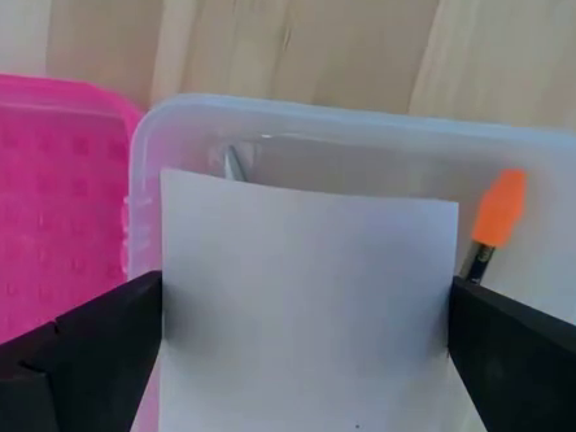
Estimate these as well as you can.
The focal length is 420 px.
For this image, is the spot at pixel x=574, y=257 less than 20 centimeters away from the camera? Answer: Yes.
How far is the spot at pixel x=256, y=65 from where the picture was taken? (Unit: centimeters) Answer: 15 centimeters, roughly.
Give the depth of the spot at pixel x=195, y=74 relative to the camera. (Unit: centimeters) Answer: Approximately 15 centimeters.
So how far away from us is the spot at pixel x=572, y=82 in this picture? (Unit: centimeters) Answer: Around 13 centimeters.
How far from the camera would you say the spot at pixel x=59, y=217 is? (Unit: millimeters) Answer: About 173 millimeters from the camera.
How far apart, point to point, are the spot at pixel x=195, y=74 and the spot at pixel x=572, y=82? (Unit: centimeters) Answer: ~12 centimeters
